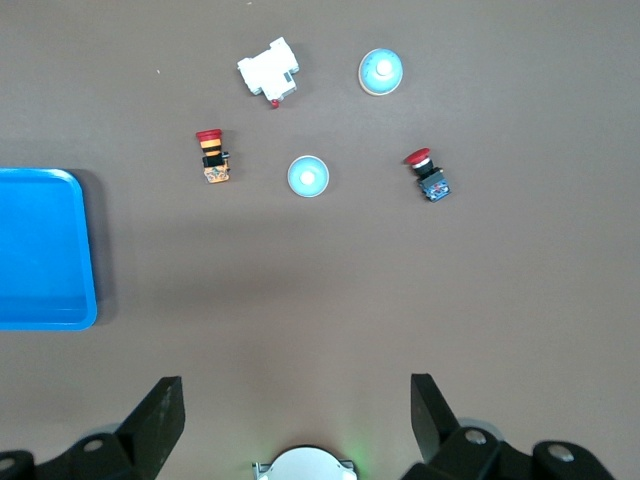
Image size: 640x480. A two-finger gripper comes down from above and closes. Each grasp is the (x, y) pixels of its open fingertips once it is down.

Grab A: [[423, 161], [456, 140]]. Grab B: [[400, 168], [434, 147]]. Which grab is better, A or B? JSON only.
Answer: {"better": "B", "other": "finger_hits_object"}

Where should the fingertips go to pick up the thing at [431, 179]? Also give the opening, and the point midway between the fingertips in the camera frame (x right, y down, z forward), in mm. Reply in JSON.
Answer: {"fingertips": [[410, 184], [443, 165]], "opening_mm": 58, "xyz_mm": [163, -104, 600]}

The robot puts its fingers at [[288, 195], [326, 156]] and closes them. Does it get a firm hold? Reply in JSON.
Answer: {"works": true}

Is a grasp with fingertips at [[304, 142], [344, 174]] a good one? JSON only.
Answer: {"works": false, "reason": "slips"}

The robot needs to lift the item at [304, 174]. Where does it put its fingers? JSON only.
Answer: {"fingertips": [[284, 162], [330, 190]]}

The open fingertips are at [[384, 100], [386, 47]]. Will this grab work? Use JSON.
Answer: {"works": true}

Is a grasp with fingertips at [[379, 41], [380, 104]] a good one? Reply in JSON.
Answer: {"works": true}

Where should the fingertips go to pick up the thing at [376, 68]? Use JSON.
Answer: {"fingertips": [[358, 55], [401, 90]]}

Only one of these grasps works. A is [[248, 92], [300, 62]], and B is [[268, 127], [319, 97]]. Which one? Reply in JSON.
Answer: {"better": "A", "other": "misses"}

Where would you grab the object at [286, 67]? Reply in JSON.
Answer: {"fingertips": [[249, 95], [300, 60]]}

